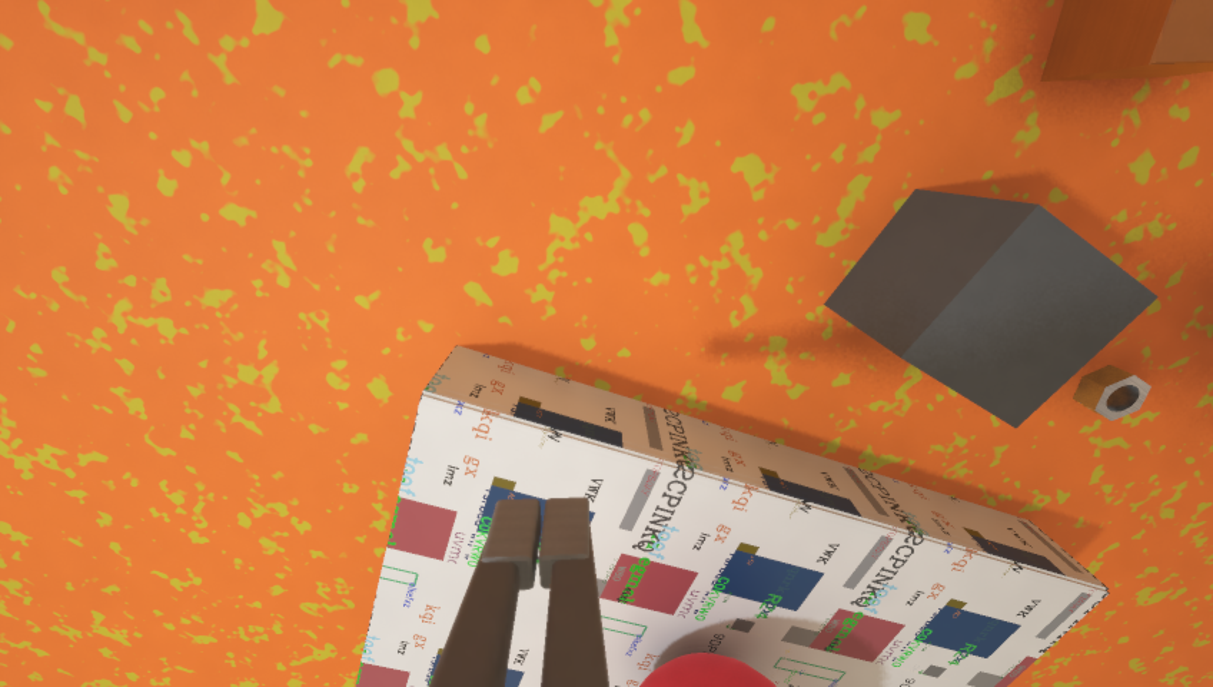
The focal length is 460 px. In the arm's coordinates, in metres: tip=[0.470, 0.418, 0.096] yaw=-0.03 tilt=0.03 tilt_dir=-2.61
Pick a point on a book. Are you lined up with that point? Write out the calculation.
Book: at (708, 547)
Where the gripper would land: (568, 352)
Offset right in the image ≈ 0.047 m
Offset up in the image ≈ -0.057 m
Image right, in the arm's axes = (cos(yaw), sin(yaw)) = (cos(-0.03), sin(-0.03)) = (1.000, -0.030)
Image up, in the arm's axes = (-sin(yaw), cos(yaw)) = (0.030, 1.000)
Move = offset right × image right + offset up × image up = 0.047 × (1.000, -0.030) + (-0.057) × (0.030, 1.000) = (0.045, -0.058) m
Goal = tip + move = (0.470, 0.418) + (0.045, -0.058) = (0.515, 0.360) m
Length of the move = √(0.045² + (-0.058)²) = 0.073 m
Lined up (within 0.02 m)? 0.073 ≥ 0.02, so no
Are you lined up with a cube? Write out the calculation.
Cube: at (989, 298)
Where the gripper would land: (568, 352)
Offset right in the image ≈ 0.104 m
Offset up in the image ≈ 0.031 m
Image right, in the arm's axes = (cos(yaw), sin(yaw)) = (cos(-0.03), sin(-0.03)) = (1.000, -0.030)
Image up, in the arm's axes = (-sin(yaw), cos(yaw)) = (0.030, 1.000)
Move = offset right × image right + offset up × image up = 0.104 × (1.000, -0.030) + 0.031 × (0.030, 1.000) = (0.105, 0.028) m
Goal = tip + move = (0.470, 0.418) + (0.105, 0.028) = (0.575, 0.446) m
Length of the move = √(0.105² + 0.028²) = 0.109 m
Lined up (within 0.02 m)? 0.109 ≥ 0.02, so no
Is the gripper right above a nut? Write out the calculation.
Nut: at (1102, 387)
Where the gripper would land: (568, 352)
Offset right in the image ≈ 0.185 m
Offset up in the image ≈ -0.012 m
Image right, in the arm's axes = (cos(yaw), sin(yaw)) = (cos(-0.03), sin(-0.03)) = (1.000, -0.030)
Image up, in the arm's axes = (-sin(yaw), cos(yaw)) = (0.030, 1.000)
Move = offset right × image right + offset up × image up = 0.185 × (1.000, -0.030) + (-0.012) × (0.030, 1.000) = (0.185, -0.018) m
Goal = tip + move = (0.470, 0.418) + (0.185, -0.018) = (0.655, 0.400) m
Length of the move = √(0.185² + (-0.018)²) = 0.186 m
Lined up (within 0.02 m)? 0.186 ≥ 0.02, so no
